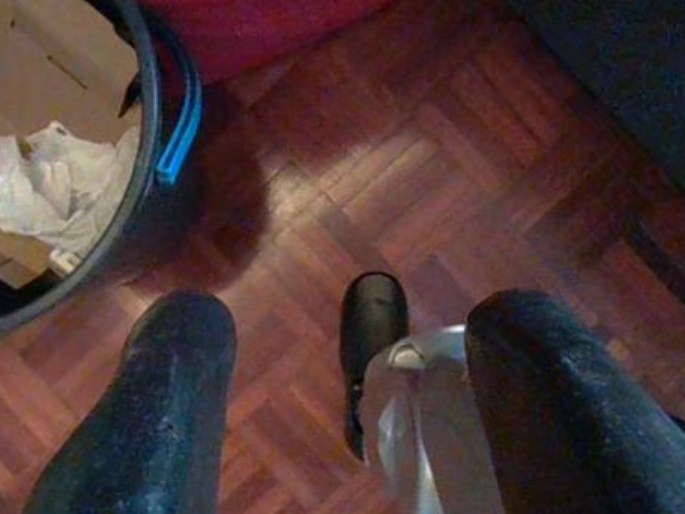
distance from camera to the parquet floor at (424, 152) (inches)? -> 25.5 inches
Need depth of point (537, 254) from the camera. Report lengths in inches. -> 25.5 inches
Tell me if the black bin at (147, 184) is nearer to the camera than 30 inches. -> Yes
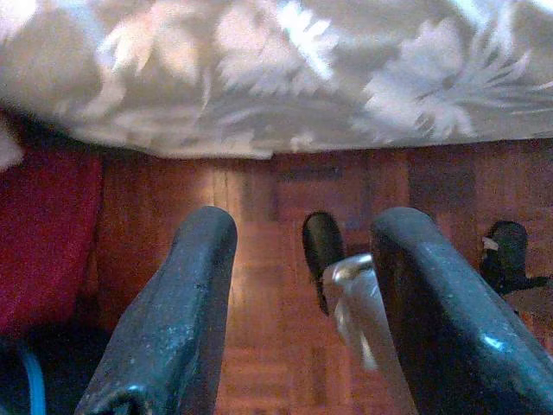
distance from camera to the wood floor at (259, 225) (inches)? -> 26.9 inches
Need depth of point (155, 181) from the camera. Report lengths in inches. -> 27.1 inches
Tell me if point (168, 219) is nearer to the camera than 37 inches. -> Yes
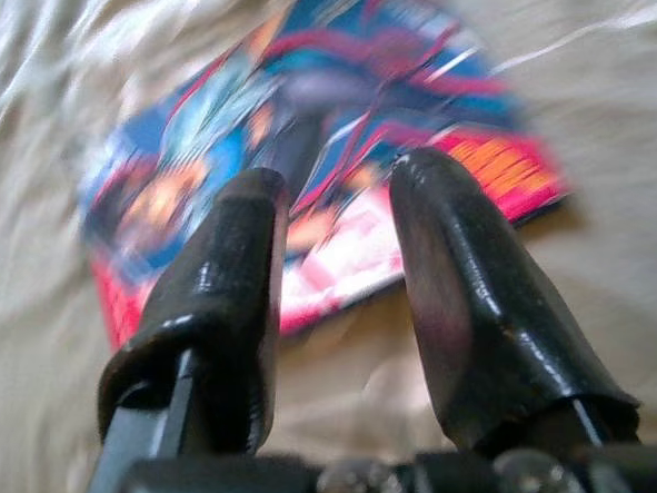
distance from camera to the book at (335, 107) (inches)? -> 8.2 inches
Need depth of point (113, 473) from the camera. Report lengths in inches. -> 2.3 inches
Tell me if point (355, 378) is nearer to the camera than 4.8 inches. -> No
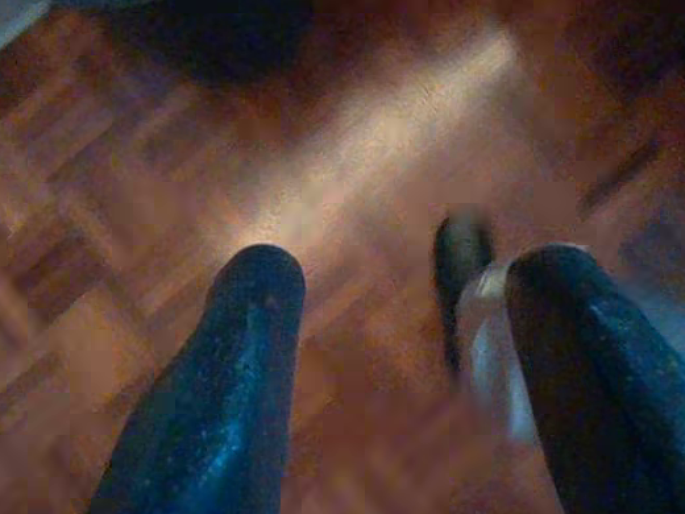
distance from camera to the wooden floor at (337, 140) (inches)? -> 25.9 inches
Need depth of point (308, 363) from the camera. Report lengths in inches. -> 26.3 inches
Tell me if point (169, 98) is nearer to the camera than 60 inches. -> Yes
